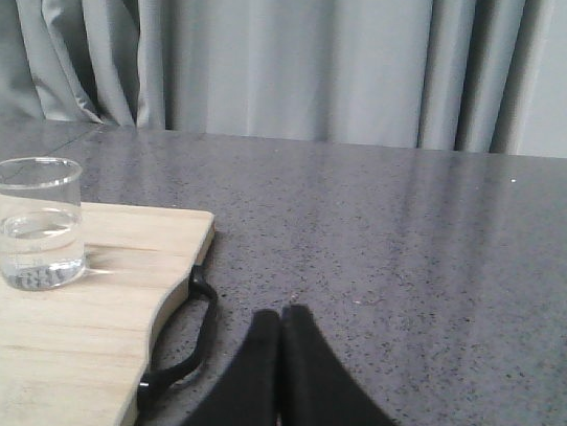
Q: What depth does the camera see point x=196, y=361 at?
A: About 24.2 cm.
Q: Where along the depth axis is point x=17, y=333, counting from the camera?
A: About 24.2 cm.
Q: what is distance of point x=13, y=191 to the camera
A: About 25.8 cm.
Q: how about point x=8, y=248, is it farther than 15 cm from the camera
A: Yes.
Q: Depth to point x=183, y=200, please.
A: About 46.4 cm.
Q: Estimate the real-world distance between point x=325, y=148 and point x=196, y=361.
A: About 46.2 cm.
